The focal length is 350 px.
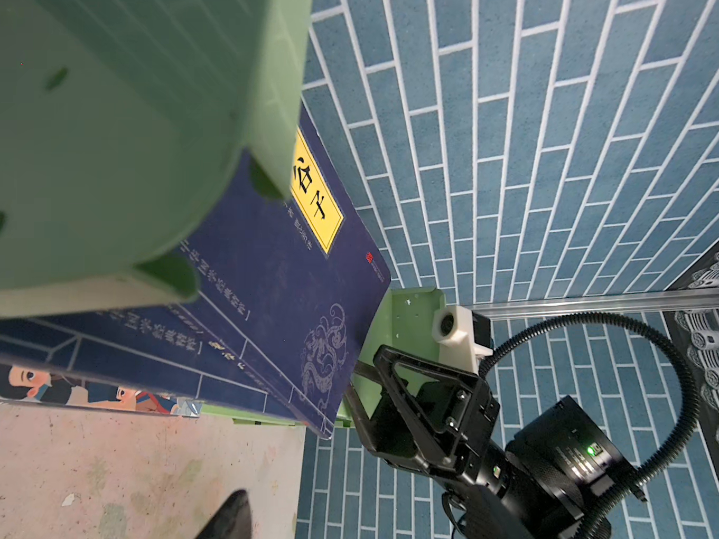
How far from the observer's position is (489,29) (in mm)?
377

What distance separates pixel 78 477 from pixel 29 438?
0.07 m

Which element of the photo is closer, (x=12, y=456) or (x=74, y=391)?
(x=74, y=391)

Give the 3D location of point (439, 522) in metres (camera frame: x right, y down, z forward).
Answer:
(0.174, 0.513, 0.734)

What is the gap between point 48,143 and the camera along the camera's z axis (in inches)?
2.45

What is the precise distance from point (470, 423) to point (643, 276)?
73.8 centimetres

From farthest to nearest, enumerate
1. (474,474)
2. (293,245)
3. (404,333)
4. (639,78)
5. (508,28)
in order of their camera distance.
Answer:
(404,333)
(639,78)
(508,28)
(474,474)
(293,245)

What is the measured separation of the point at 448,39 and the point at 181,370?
1.300 ft

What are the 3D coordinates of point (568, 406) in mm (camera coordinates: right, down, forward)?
(162, 100, 268)

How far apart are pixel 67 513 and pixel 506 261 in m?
0.75

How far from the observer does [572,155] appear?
0.50m

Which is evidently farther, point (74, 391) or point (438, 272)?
point (438, 272)

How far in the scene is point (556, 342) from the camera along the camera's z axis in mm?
833

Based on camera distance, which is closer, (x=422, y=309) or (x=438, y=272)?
(x=422, y=309)

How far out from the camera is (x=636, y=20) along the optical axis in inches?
14.23

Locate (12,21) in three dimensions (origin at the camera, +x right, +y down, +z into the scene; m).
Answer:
(-0.081, -0.054, 0.087)

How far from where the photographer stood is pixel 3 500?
0.948 ft

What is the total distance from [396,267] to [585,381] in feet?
1.59

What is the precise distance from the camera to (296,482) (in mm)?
779

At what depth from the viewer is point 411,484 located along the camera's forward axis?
0.78 metres

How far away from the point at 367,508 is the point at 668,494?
1.966 feet

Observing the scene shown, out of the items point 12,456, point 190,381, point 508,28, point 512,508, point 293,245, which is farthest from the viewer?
point 508,28

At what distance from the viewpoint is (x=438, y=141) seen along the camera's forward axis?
49.6 cm
